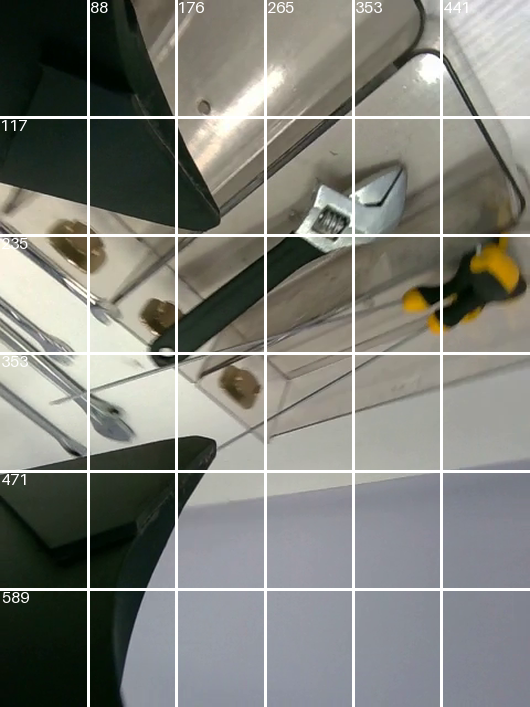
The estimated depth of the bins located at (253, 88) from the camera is 21.8 centimeters.
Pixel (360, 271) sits 24.6 centimeters from the camera.
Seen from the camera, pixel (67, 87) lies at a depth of 7.1 centimeters.
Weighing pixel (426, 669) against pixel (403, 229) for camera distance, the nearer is pixel (403, 229).
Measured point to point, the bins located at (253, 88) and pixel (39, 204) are 14.8 centimeters apart.
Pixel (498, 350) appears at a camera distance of 29.1 centimeters.
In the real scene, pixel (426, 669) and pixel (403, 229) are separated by 33.3 centimeters, point to point.
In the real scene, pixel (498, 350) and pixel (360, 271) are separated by 12.3 centimeters, point to point.
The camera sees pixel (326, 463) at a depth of 46.2 centimeters.
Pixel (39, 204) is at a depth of 26.5 centimeters.
